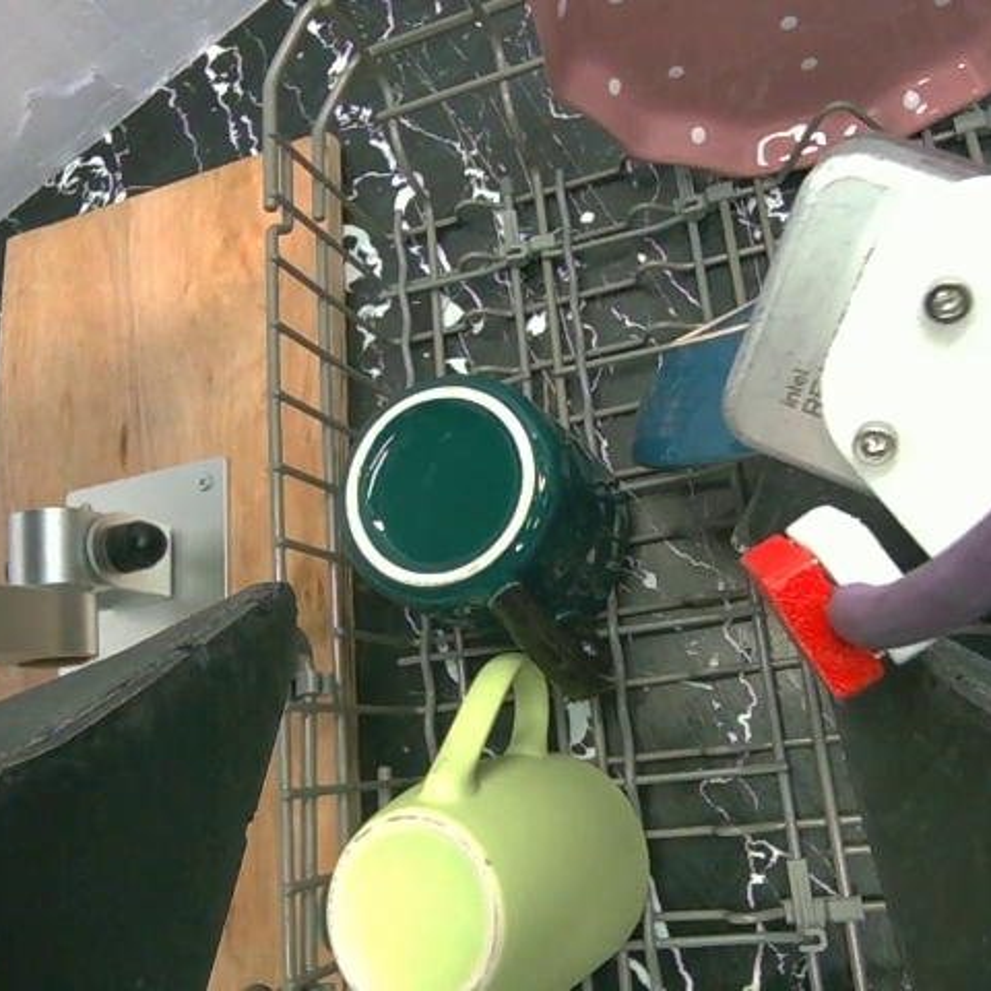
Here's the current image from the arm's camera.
Turn the image a quarter turn counterclockwise. Which of the dark green mug at (x=486, y=510) or the pale yellow-green mug at (x=486, y=899) would then be further right?
1. the pale yellow-green mug
2. the dark green mug
Answer: 1
With a gradient filter shading the upper part of the frame, which of the dark green mug at (x=486, y=510) or the pale yellow-green mug at (x=486, y=899) receives heavier shading?
1. the dark green mug
2. the pale yellow-green mug
Answer: 1
